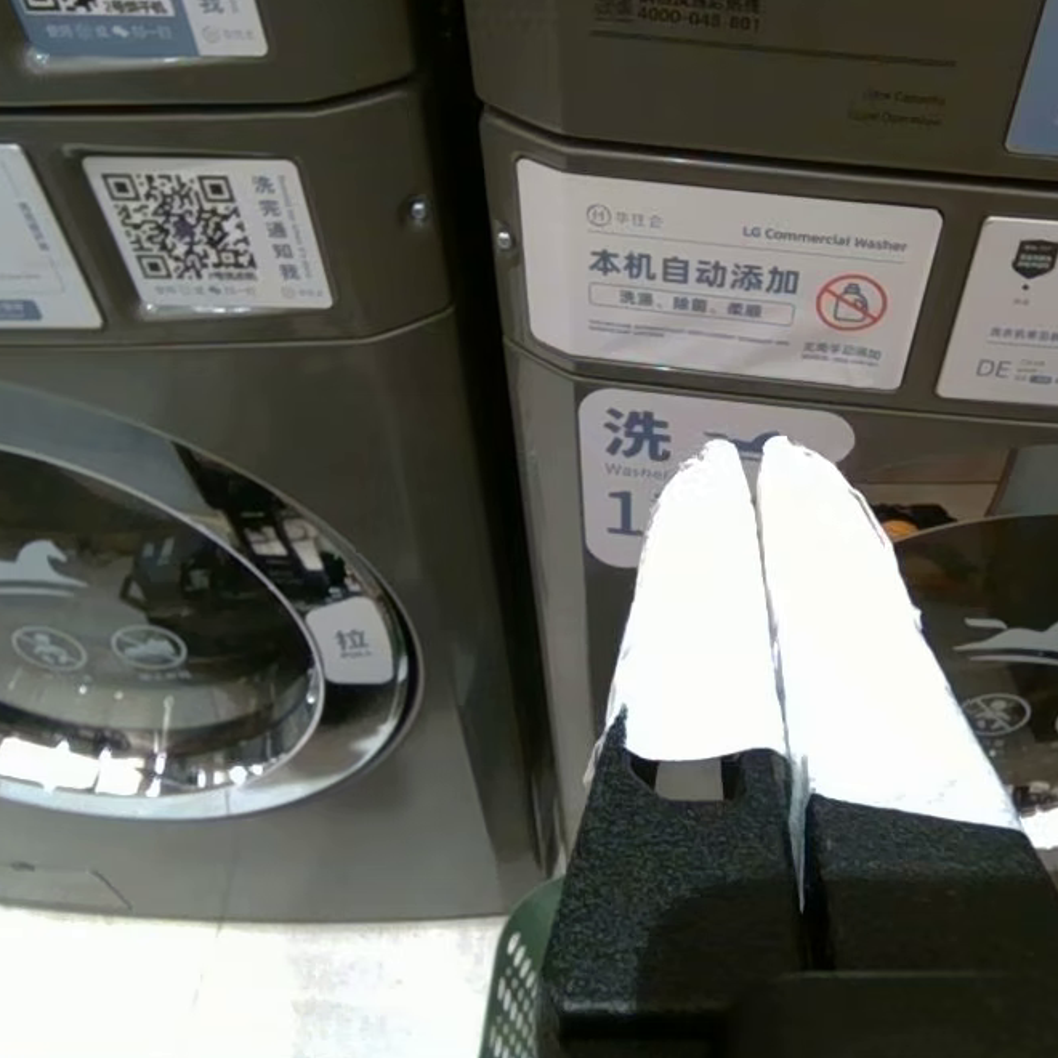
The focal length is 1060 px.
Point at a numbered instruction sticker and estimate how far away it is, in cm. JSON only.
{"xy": [686, 278], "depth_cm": 49.7}
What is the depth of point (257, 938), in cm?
120.3
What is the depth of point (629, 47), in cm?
41.6
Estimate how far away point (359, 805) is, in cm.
98.0
